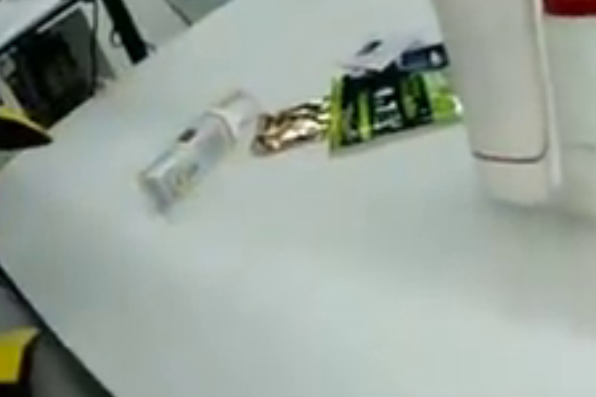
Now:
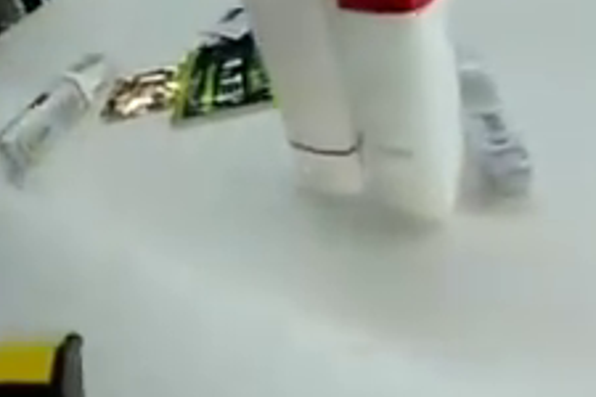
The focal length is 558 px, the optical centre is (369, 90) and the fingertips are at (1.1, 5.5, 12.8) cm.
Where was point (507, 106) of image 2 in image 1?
out of view
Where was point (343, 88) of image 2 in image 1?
[540, 93]
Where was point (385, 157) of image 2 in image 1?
[577, 157]
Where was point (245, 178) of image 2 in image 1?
[418, 196]
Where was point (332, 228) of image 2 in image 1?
[515, 234]
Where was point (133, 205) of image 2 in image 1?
[306, 230]
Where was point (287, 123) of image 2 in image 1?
[471, 135]
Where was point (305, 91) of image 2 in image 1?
[501, 99]
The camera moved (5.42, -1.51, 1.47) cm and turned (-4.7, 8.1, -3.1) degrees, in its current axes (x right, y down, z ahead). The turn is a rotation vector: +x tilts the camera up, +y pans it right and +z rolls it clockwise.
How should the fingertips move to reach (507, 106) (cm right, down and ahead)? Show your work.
Same point in image 1: out of view, so can't triangulate
Depth ≈ 32.9 cm
Right of the camera ≈ 8.3 cm
Down from the camera ≈ 1.0 cm
Offset = (right, down, depth) − fingertips = (8.3, 1.0, 32.9) − (1.1, 5.5, 12.8) = (7.2, -4.5, 20.1) cm
Between the fingers? no
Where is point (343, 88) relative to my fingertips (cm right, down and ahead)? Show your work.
Same point in image 1: (540, 93)
Lens distortion: small
Corrected for the turn = (540, 93) rotated by (4.7, -8.1, 3.1) degrees = (458, 55)
Shift in x = 458 − 343 = 115 px
Pixels from centre = 458 − 369 = 89 px
Depth = (focal length × move right − pixels from centre × move ahead) ÷ shift = (558 × 5.42 − 89 × 1.47) ÷ 115 = (3024.36 − 130.83) ÷ 115 = 2893.53 ÷ 115 = 25.2 cm
Right of the camera = (x − centre x) × depth ÷ focal length = (343 − 369) × 25.2 ÷ 558 = -1.2 cm
Down from the camera = (y − centre y) × depth ÷ focal length = (88 − 90) × 25.2 ÷ 558 = -0.1 cm
Offset = (right, down, depth) − fingertips = (-1.2, -0.1, 25.2) − (1.1, 5.5, 12.8) = (-2.3, -5.6, 12.4) cm
Between the fingers? no
